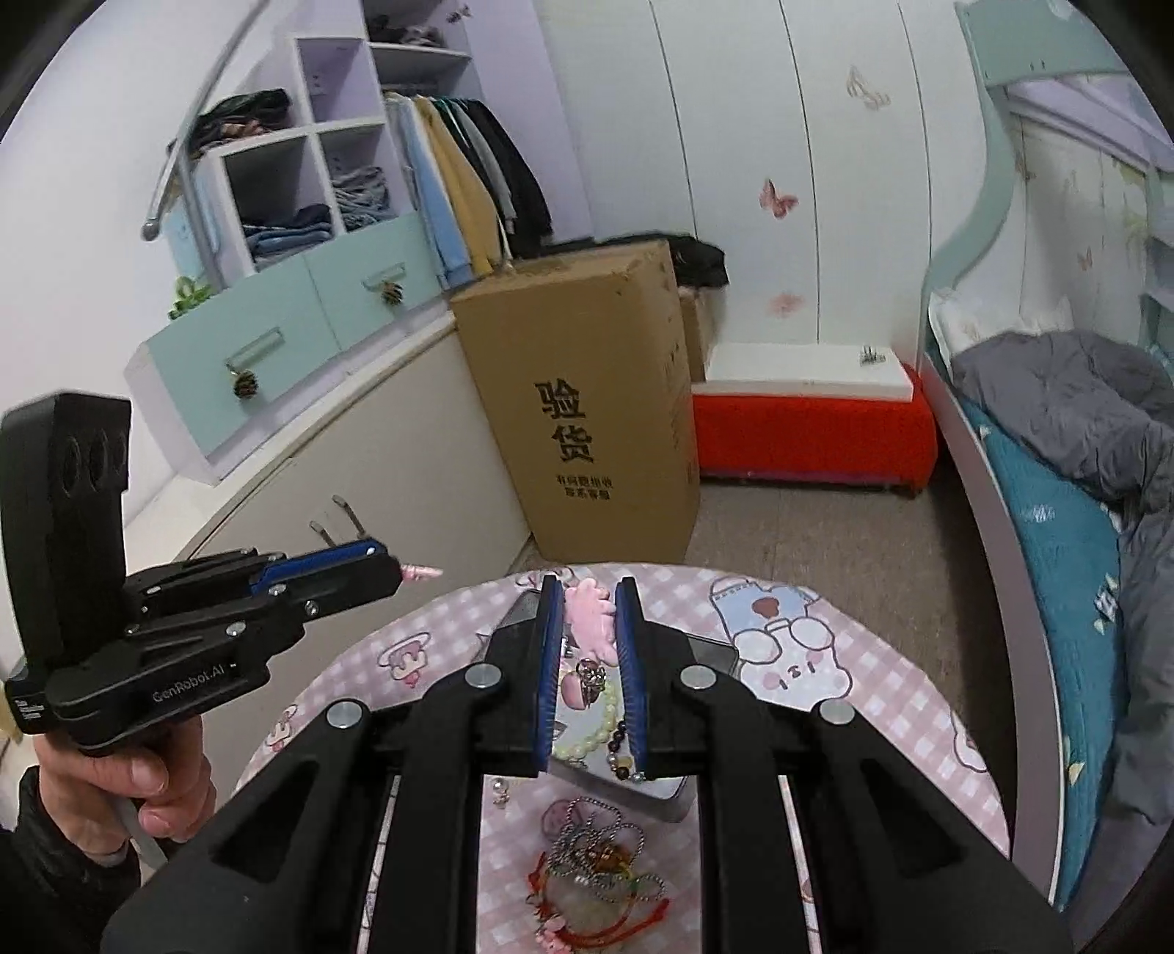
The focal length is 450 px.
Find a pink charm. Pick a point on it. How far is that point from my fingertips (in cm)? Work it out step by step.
Where the fingertips would meet: pixel (589, 603), depth ≈ 12.9 cm
Pink charm: pixel (588, 604), depth ≈ 12.6 cm
Forward = object depth - fingertip depth = 12.6 - 12.9 = -0.3 cm
Right of the fingertips ≈ 0.0 cm
Down from the fingertips ≈ -0.1 cm
Straight-line distance = sqrt(forward^2 + right^2 + down^2) = sqrt((-0.3)^2 + 0.0^2 + (-0.1)^2) = 0.3 cm
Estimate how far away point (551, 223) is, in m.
1.296
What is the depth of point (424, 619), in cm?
36.9
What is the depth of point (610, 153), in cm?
116.9
